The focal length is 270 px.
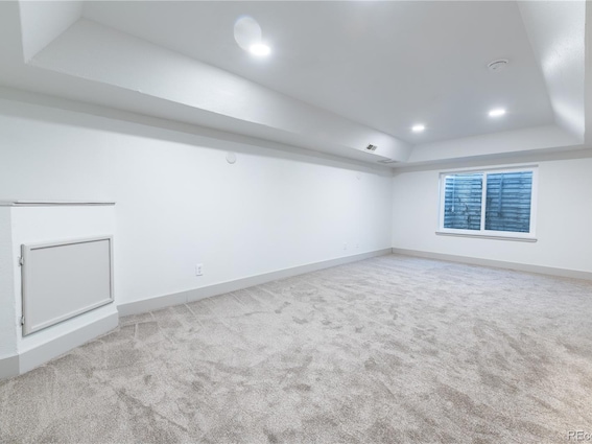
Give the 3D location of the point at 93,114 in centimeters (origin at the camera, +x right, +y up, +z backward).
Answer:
(-197, 105, -270)

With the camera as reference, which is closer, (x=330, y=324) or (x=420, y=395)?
(x=420, y=395)

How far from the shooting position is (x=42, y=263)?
2.07 m

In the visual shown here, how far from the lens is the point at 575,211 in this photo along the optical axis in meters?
4.53

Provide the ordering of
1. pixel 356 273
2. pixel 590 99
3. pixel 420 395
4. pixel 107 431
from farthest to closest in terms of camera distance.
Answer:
pixel 356 273, pixel 590 99, pixel 420 395, pixel 107 431

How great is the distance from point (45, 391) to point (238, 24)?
2.83 meters

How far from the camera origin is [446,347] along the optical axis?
2.29m

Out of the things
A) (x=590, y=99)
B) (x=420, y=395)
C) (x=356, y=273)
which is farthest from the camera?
(x=356, y=273)

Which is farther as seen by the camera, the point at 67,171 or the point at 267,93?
the point at 267,93

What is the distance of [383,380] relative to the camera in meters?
1.85

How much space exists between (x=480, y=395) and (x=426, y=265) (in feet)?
13.2

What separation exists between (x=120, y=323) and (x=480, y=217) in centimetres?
647

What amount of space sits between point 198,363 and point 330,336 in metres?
1.12

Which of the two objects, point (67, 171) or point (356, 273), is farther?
point (356, 273)

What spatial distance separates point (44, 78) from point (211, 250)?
2229 mm

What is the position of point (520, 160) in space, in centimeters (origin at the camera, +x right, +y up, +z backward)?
(420, 115, -507)

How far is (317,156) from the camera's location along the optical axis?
196 inches

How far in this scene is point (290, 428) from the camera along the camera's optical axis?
4.78 feet

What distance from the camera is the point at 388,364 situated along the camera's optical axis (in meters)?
2.05

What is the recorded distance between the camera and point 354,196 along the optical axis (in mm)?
5812

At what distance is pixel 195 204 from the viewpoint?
135 inches

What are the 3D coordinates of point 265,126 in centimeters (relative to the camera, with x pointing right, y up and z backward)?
(-38, 118, -343)

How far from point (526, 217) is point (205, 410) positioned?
6.16m
